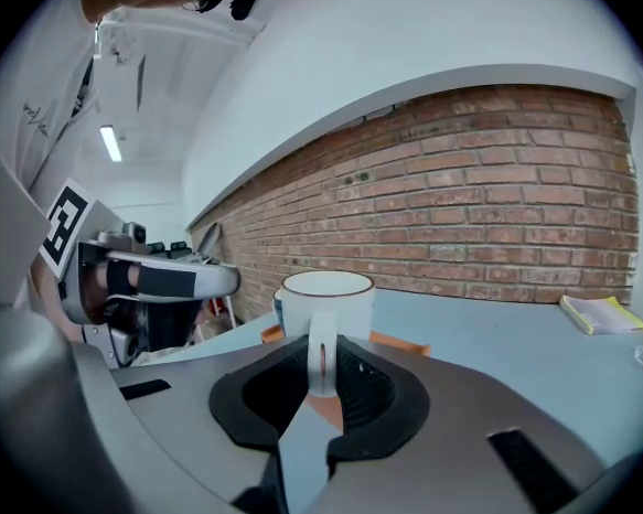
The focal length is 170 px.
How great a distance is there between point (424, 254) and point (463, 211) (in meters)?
0.184

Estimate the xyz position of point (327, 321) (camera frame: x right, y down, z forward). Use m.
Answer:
(0.004, 0.042, 0.105)

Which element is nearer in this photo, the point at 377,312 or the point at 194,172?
the point at 377,312

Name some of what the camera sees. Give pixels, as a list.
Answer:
- table [492,344]

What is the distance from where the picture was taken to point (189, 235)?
327.1 cm

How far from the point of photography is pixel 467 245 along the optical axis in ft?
1.332

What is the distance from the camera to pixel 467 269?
415mm

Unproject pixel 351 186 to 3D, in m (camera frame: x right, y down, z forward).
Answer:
(0.119, -0.280, 0.630)

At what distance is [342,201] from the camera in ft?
2.194

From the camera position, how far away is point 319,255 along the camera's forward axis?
0.801m

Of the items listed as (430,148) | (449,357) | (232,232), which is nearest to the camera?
(449,357)

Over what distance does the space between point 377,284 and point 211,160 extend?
1.858 m

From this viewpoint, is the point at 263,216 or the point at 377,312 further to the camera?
the point at 263,216

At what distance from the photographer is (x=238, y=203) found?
51.54 inches

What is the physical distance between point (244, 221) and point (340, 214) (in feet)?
3.078

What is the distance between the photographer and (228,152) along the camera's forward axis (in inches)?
41.45

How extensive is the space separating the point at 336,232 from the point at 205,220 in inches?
92.48

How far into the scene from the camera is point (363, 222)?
62.6cm
